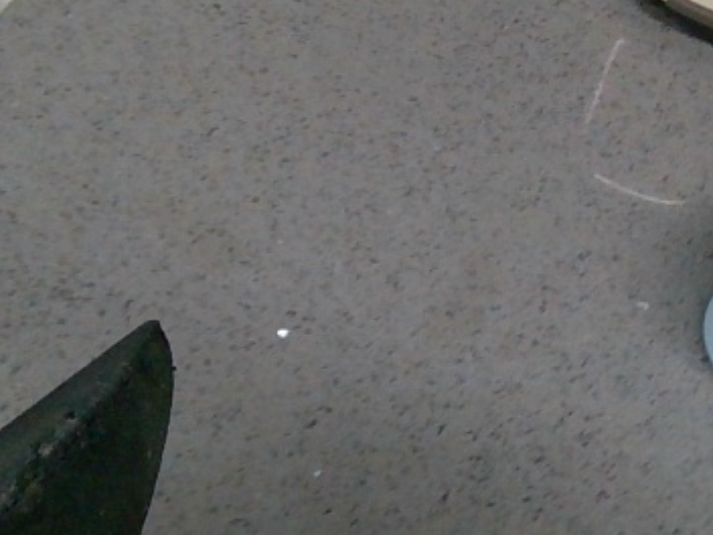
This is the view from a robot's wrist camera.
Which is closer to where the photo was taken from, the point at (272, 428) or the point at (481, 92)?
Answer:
the point at (272, 428)
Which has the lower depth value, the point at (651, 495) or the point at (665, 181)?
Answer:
the point at (651, 495)
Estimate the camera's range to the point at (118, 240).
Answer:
approx. 0.330 m
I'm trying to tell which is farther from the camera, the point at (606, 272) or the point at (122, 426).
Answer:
the point at (606, 272)
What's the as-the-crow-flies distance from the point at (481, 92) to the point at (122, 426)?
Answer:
approx. 0.306 m
